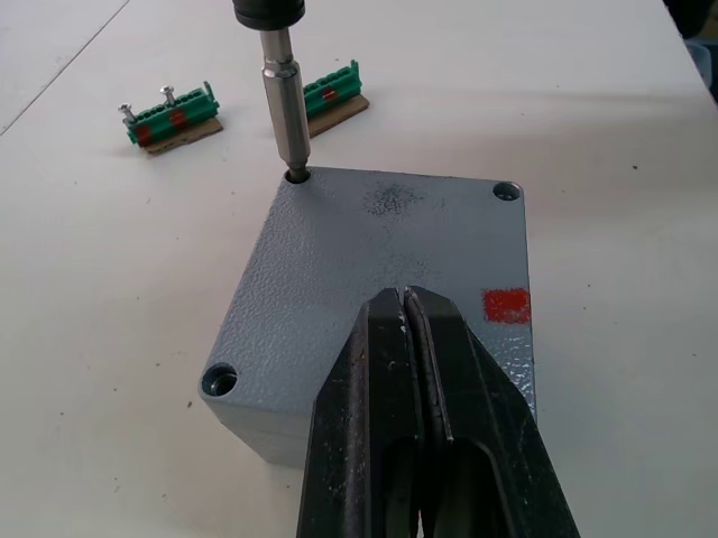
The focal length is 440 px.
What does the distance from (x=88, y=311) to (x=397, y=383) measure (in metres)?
0.162

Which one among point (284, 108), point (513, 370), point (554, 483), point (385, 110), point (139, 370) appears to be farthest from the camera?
point (385, 110)

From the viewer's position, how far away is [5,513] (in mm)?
137

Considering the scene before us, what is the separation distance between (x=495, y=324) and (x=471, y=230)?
3.0cm

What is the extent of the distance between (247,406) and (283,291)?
29 mm

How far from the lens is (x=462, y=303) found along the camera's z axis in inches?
4.15

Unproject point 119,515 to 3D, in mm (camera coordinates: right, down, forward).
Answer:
(-74, 77, 134)

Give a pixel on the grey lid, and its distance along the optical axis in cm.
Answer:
(381, 240), 11.8 cm

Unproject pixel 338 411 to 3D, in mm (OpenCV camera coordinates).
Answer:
(-3, 21, 64)

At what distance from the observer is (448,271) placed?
4.39 inches

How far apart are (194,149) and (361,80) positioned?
0.346 ft

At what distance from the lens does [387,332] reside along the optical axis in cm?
8.0

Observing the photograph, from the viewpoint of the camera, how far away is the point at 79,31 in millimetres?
323

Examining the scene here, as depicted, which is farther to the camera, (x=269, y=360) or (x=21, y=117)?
(x=21, y=117)

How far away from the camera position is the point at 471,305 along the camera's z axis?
105 millimetres

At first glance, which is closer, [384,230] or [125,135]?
[384,230]

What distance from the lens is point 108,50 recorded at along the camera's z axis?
0.994 ft

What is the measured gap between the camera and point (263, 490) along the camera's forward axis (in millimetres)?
136
